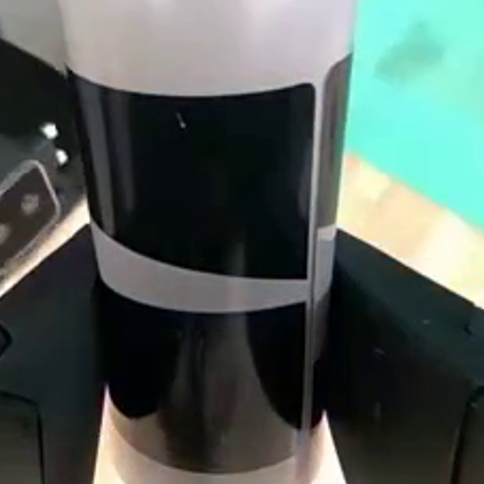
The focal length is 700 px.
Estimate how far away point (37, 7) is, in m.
1.67
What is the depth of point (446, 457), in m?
0.07
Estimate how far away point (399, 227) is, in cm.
31.7
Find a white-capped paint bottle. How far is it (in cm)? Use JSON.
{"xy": [207, 180], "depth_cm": 7.1}
